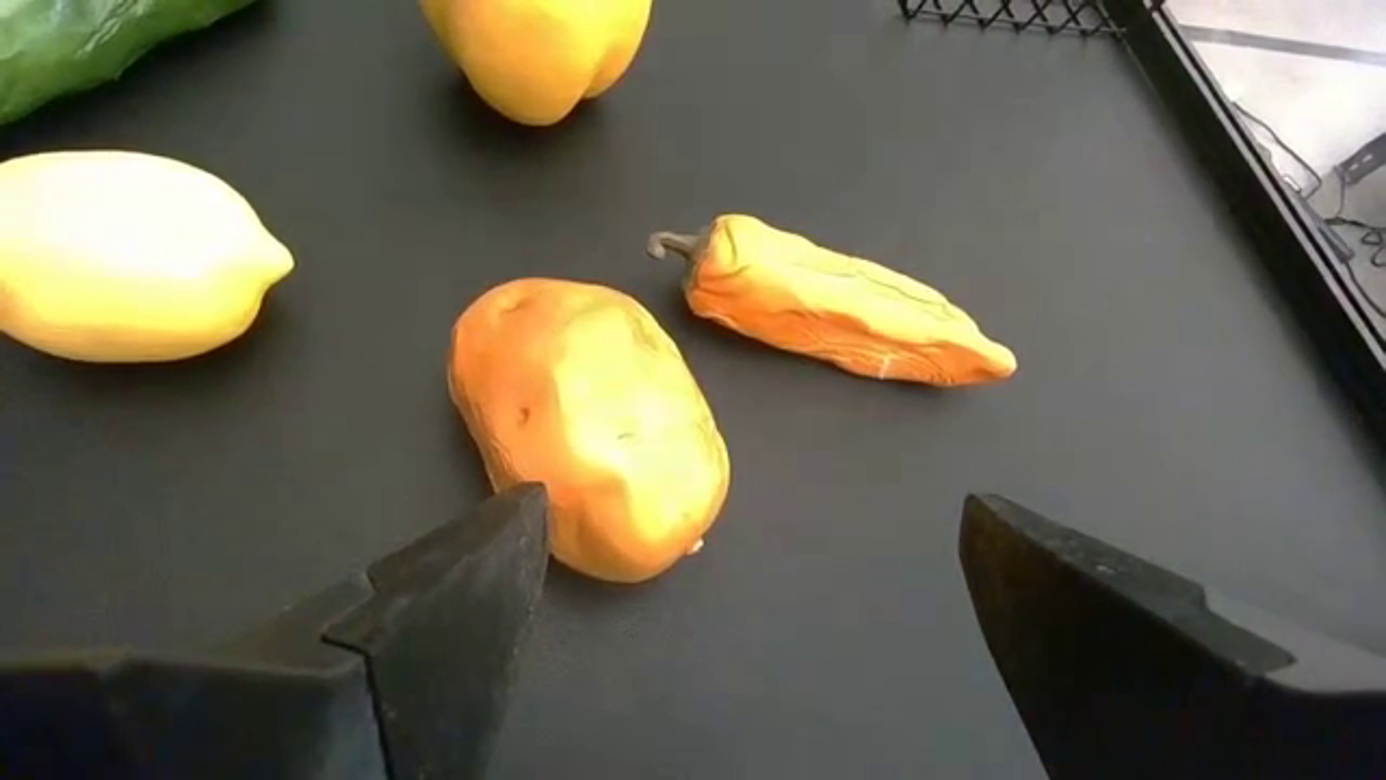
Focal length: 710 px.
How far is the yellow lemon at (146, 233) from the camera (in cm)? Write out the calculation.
Actual size ≈ 5.2 cm
Edge pixels: (146, 154), (146, 360)
Apparent size = 360 − 154 = 206 px
Distance from the camera = focal length × actual size / apparent size = 710 × 5.2 / 206 = 17.9 cm
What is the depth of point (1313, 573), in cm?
28.3
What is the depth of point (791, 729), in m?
0.203
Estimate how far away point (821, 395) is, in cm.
25.7
